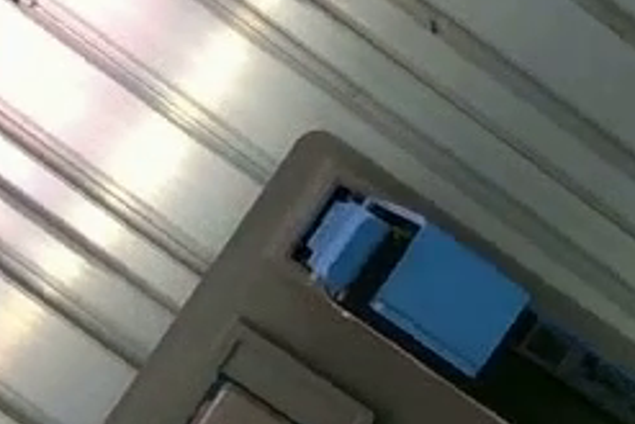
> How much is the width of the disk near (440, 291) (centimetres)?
2.6 centimeters
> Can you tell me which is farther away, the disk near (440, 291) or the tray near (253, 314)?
the tray
